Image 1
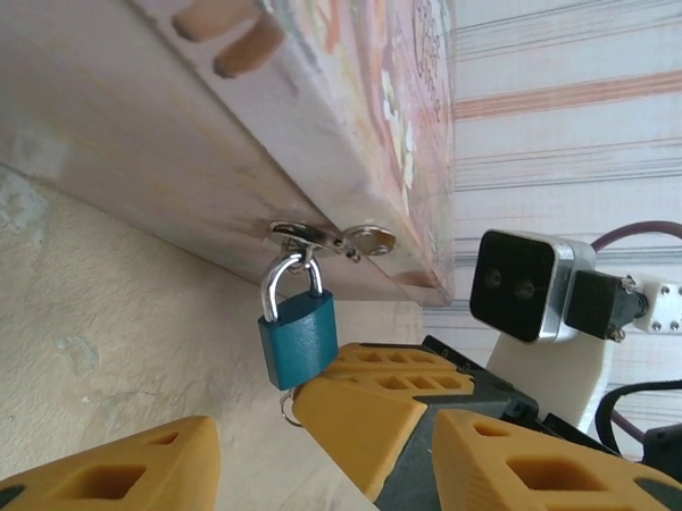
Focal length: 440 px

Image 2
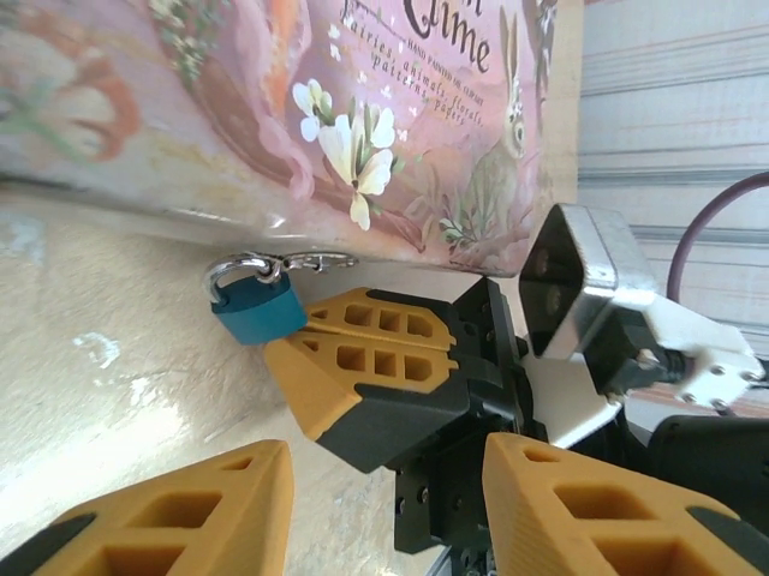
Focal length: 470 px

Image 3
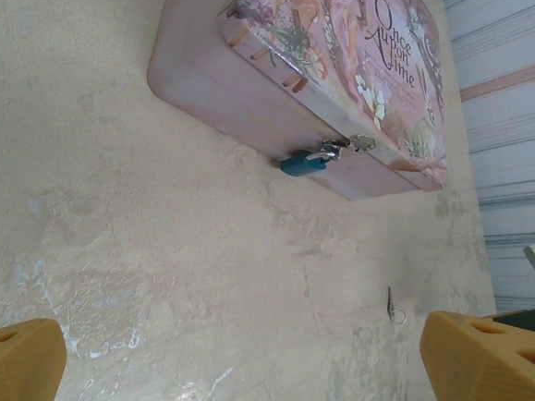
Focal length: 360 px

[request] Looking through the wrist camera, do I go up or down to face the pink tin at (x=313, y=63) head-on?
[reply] up
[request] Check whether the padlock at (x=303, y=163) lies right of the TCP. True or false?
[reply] true
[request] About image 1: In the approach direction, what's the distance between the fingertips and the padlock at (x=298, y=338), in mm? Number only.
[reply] 39
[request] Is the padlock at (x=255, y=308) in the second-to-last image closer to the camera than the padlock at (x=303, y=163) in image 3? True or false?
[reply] true
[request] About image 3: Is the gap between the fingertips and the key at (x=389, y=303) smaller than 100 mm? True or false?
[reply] false
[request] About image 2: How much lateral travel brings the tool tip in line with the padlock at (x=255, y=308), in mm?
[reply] 38 left
